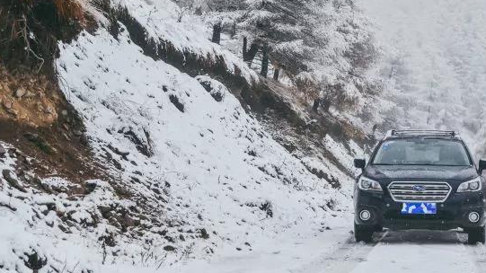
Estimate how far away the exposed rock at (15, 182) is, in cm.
561.7
